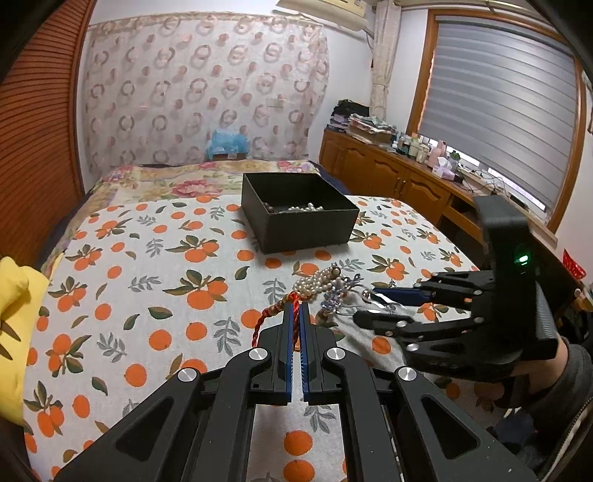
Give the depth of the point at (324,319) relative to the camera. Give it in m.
About 0.214 m.
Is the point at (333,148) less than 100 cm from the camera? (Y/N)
N.
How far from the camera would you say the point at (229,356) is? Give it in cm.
That's 16.6 cm.
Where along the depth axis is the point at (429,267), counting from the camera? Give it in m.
Approximately 0.316 m.
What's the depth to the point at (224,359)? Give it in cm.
About 16.3 cm.
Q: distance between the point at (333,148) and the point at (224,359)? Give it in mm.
Around 2268 mm.
